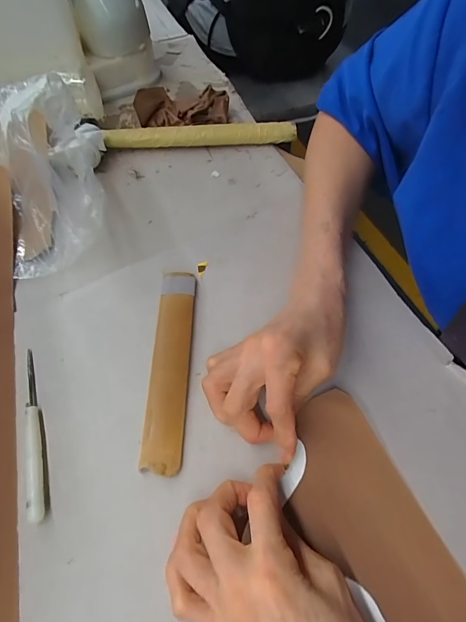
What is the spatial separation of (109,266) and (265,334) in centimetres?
18.2

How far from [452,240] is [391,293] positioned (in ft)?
0.294

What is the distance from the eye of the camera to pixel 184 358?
1.052 ft

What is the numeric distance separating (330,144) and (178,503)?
322 mm

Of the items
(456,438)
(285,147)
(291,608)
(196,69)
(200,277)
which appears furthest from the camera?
(196,69)

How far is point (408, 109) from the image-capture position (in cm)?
27.4

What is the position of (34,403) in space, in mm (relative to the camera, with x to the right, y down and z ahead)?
(-157, 73, 297)

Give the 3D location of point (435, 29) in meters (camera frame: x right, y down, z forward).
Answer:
(0.129, -0.179, 0.237)

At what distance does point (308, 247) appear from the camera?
1.048ft

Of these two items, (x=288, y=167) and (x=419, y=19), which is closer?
(x=419, y=19)

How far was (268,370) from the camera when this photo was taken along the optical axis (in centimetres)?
25.7

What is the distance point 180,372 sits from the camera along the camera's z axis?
12.32 inches

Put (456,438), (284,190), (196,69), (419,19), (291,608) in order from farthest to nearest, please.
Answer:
(196,69) → (284,190) → (456,438) → (419,19) → (291,608)

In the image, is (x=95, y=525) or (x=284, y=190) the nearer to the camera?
(x=95, y=525)

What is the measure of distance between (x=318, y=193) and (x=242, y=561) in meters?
0.283

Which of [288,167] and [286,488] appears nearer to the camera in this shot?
[286,488]

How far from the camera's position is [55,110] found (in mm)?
398

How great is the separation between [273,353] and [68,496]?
0.182 metres

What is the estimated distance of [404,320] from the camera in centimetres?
34.0

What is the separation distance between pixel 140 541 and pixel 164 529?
19mm

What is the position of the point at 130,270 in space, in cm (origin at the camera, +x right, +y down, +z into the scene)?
(-9.8, -3.9, 35.8)

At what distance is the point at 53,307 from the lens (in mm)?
345

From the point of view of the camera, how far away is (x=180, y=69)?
56.3 centimetres
